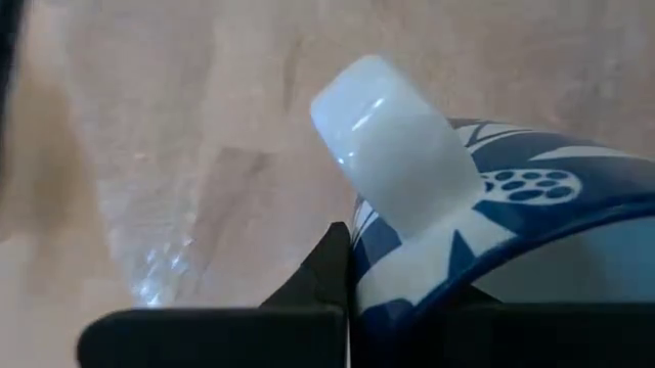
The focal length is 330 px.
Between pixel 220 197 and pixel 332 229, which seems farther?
pixel 220 197

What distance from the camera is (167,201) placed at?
0.554 ft

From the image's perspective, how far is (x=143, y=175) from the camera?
16.9 cm

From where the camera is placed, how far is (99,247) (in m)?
0.164

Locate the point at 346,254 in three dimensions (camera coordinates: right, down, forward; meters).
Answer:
(0.004, 0.017, 0.081)

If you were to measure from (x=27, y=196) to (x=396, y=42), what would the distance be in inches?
8.15

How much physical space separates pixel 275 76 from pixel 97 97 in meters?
0.092

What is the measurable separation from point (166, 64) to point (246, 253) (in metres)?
0.107

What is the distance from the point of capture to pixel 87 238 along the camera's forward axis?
164mm

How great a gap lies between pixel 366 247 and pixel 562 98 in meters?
0.181

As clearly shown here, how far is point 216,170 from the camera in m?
0.172

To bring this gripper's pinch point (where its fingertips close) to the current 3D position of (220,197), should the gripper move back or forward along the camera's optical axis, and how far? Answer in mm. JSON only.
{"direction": "forward", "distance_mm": 62}

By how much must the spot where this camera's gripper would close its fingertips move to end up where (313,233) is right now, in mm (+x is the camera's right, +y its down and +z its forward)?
(-18, 7, 65)

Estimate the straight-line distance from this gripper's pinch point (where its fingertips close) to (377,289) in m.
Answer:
0.045

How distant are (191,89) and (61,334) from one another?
13.7 centimetres

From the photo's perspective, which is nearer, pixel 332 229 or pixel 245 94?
pixel 332 229

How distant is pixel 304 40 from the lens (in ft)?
0.594

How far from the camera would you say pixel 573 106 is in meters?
0.189

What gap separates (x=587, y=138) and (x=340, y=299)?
0.200 metres

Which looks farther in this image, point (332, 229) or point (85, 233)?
point (85, 233)

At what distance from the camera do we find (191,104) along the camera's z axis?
0.570 feet

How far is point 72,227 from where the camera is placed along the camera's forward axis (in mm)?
164

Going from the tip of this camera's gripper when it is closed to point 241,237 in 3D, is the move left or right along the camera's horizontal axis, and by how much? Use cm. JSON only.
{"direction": "left", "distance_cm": 5.5}

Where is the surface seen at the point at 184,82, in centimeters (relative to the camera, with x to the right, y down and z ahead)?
(-7.5, -5.4, 17.4)

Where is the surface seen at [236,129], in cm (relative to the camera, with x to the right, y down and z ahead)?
(-4.8, -3.0, 17.5)
